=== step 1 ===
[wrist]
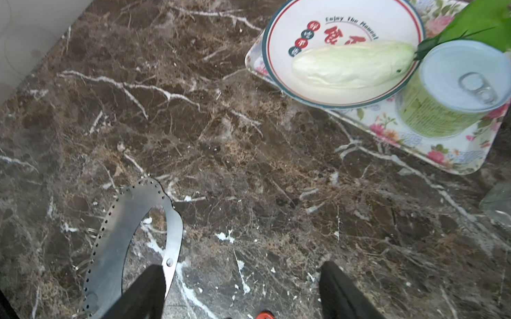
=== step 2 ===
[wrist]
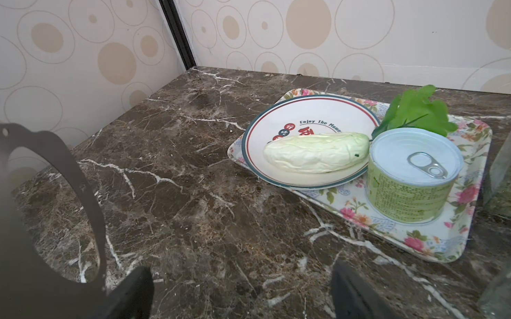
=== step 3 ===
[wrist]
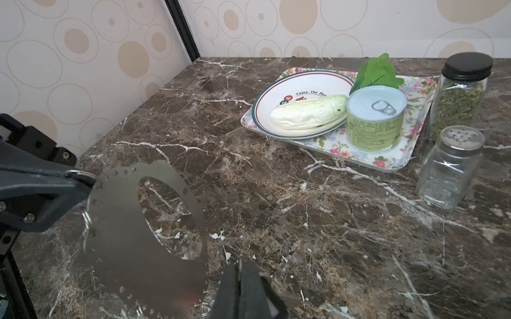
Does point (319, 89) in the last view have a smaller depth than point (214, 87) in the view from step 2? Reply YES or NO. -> YES.
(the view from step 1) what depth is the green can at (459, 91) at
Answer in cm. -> 22 centimetres.
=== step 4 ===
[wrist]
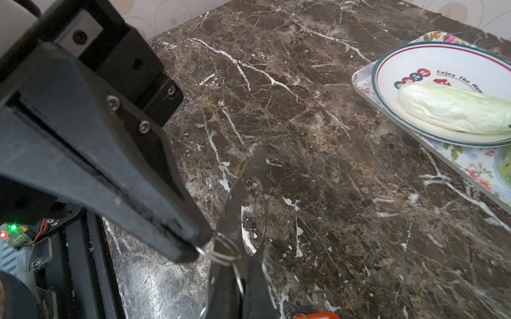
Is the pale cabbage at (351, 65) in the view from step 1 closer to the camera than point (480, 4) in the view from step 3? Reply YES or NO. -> YES.
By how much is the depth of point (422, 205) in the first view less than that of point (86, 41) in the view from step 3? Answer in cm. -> 33 centimetres.
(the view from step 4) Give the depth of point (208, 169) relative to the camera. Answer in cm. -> 33 centimetres.
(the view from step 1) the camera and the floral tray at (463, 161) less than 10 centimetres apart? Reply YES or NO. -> NO.
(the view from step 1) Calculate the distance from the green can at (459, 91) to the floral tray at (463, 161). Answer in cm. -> 8 centimetres.
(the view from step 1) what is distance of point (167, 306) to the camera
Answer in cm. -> 27 centimetres.
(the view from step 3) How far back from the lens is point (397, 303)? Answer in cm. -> 24 centimetres.
